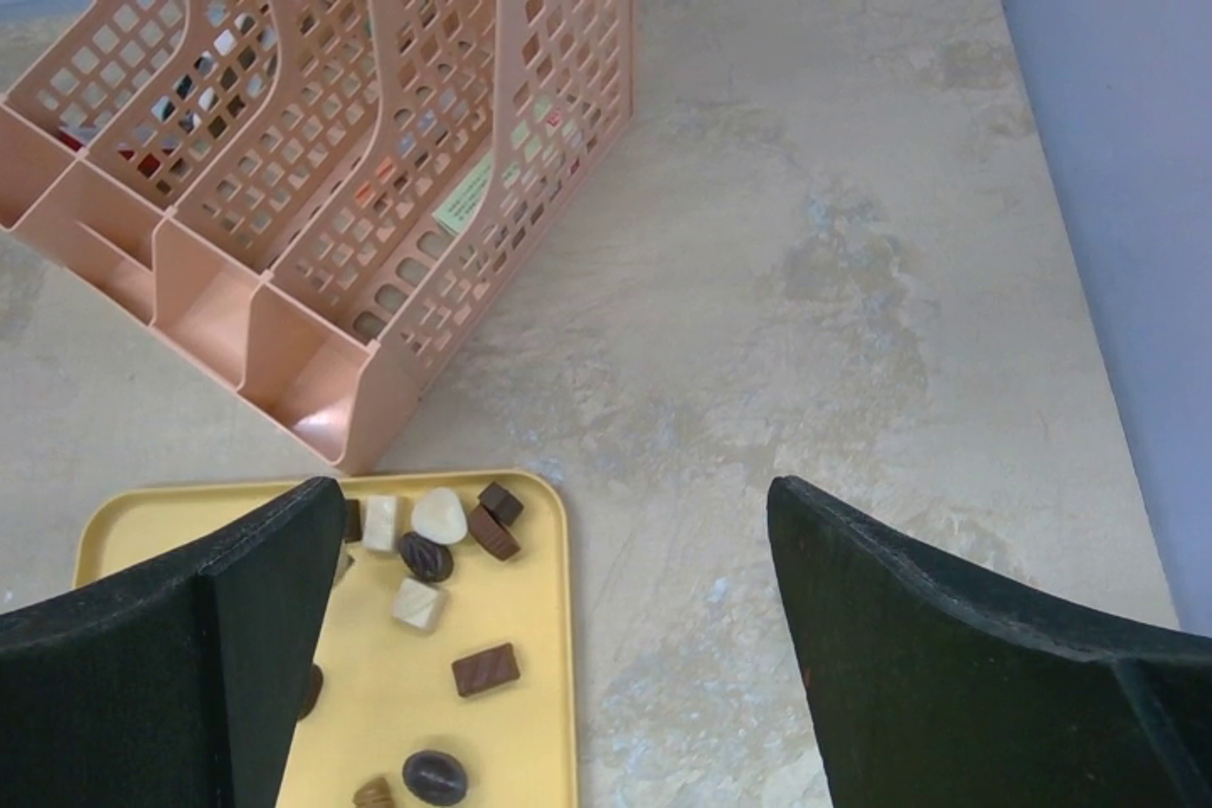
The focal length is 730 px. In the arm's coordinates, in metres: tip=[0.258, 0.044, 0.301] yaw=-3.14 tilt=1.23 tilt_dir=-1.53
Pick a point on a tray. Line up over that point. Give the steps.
Tray: pixel (541, 675)
Where the gripper would land: (610, 606)
Offset right in the image ≈ -0.040 m
Offset up in the image ≈ -0.039 m
Image right, in the arm's axes = (cos(yaw), sin(yaw)) = (cos(-3.14), sin(-3.14)) = (-1.000, -0.002)
Image up, in the arm's axes = (-sin(yaw), cos(yaw)) = (0.002, -1.000)
Move = offset right · image right + offset up · image up = -0.040 · (-1.000, -0.002) + (-0.039) · (0.002, -1.000) = (0.040, 0.039) m
New position = tip + move = (0.258, 0.044) + (0.040, 0.039) = (0.298, 0.083) m
Length of the move = √(0.040² + 0.039²) = 0.056 m
Lined up before the move (within 0.02 m)? 0.056 ≥ 0.02, so no
